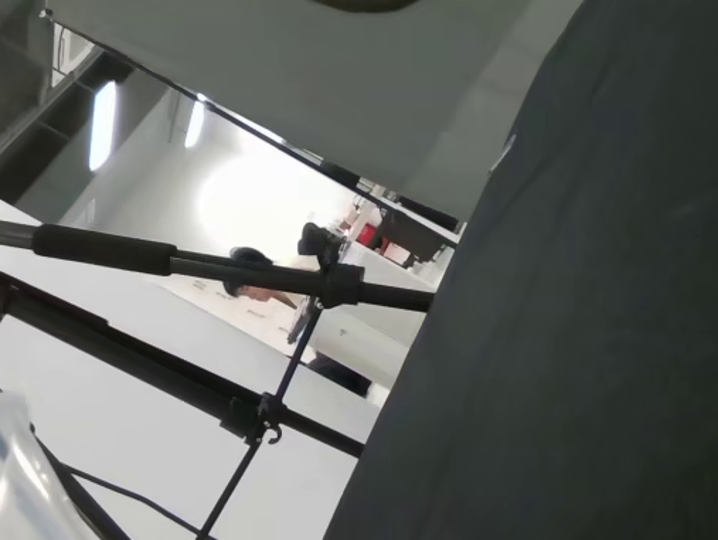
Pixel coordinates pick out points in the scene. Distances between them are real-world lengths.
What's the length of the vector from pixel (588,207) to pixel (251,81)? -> 1.78 m
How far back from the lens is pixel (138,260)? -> 0.80 m
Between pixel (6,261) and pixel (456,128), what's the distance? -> 1.17 m
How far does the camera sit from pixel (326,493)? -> 1.96 m
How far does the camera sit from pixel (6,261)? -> 2.20 m
